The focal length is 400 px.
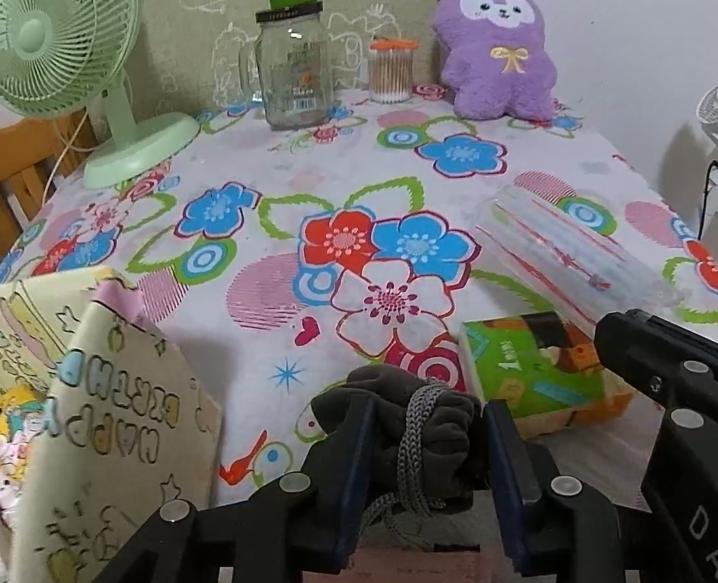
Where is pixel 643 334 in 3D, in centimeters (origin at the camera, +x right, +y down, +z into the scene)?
(8.2, 1.2, 9.6)

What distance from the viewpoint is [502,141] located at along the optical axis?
1.179 ft

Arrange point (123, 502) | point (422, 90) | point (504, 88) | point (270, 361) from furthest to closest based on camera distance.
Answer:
point (422, 90)
point (504, 88)
point (270, 361)
point (123, 502)

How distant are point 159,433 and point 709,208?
0.73m

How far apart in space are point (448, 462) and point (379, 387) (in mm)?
35

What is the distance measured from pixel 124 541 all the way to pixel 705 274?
1.155 feet

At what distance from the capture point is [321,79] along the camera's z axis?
39.1 centimetres

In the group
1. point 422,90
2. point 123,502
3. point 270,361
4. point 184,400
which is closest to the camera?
point 123,502

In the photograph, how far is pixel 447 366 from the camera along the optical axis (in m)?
0.19

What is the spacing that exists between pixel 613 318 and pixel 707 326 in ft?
0.49

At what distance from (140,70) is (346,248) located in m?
0.50

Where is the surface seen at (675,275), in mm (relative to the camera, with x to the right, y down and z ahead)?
(213, -13, 213)

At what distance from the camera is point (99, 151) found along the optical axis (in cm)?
44.5

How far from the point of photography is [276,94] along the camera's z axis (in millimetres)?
390

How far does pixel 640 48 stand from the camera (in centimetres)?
43.1

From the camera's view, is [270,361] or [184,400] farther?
[270,361]

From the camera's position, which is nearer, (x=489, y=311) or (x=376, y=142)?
(x=489, y=311)

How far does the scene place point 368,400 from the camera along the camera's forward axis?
11.4 cm

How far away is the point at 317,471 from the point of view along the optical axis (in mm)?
83

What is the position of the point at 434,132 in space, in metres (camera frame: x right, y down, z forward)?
(0.071, -0.161, 0.381)

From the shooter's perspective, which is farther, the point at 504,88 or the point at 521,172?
the point at 504,88

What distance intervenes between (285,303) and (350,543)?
0.17m

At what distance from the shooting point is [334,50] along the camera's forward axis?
48.2 centimetres
